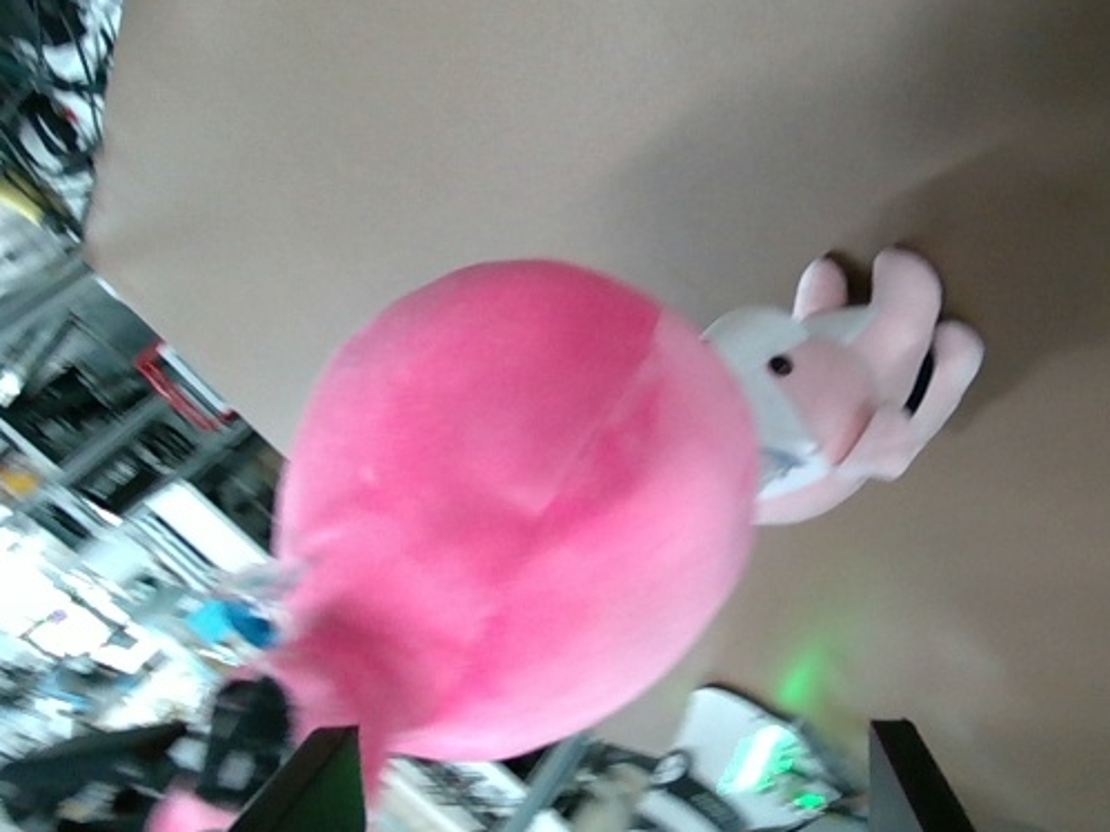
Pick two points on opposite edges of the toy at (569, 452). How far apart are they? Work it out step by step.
Real size ≈ 16.7 cm
Edges: (427, 286), (710, 617)
Apparent size = sqrt((710 - 427)^2 + (617 - 286)^2) = 435 px
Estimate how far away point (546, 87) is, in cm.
54.7
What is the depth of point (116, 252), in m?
1.201
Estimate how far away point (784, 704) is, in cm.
101.6
